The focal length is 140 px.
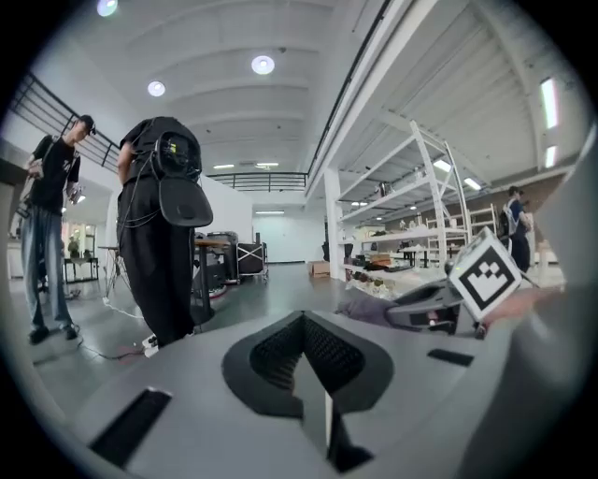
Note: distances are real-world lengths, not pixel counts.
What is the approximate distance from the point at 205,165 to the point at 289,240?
643.7 centimetres

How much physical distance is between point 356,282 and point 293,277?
134.1cm

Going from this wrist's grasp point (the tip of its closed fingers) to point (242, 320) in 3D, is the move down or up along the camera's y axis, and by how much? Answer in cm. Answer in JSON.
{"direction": "down", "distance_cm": 68.5}

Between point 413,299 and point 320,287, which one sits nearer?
point 413,299

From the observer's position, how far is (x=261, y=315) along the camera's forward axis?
125.4 centimetres

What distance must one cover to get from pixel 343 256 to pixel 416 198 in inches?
64.78

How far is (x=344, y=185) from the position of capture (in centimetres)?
387.0

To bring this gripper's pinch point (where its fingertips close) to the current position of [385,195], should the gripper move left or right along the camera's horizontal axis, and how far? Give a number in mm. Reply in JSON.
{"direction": "right", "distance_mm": 958}

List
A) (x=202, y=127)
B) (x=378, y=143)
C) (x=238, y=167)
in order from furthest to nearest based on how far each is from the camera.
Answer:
(x=238, y=167), (x=202, y=127), (x=378, y=143)

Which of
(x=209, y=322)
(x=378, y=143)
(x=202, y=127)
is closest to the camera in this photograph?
(x=209, y=322)

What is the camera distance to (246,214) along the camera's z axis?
11.132 feet

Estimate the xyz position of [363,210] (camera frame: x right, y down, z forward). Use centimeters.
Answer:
(86.0, -41.9, 180.8)

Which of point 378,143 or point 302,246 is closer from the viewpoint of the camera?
point 378,143

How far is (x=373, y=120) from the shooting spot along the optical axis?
165.9 centimetres

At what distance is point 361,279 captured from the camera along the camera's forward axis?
7.942ft

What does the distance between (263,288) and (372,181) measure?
235.9 cm

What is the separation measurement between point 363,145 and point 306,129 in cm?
362.5

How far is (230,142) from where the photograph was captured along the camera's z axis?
5312mm

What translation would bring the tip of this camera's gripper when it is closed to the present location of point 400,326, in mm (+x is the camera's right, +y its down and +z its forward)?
(143, 75, 56)

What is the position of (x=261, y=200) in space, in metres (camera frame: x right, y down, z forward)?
(-1.385, -1.429, 4.827)

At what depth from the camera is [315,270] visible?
2843mm

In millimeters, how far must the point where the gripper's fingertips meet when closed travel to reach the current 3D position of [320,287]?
2174

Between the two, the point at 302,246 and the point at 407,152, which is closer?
the point at 407,152

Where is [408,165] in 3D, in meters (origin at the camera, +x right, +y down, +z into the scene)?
(1.282, -0.893, 1.301)

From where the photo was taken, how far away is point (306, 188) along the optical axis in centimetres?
460.6

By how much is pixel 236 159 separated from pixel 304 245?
5.835m

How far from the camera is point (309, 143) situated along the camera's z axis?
16.667ft
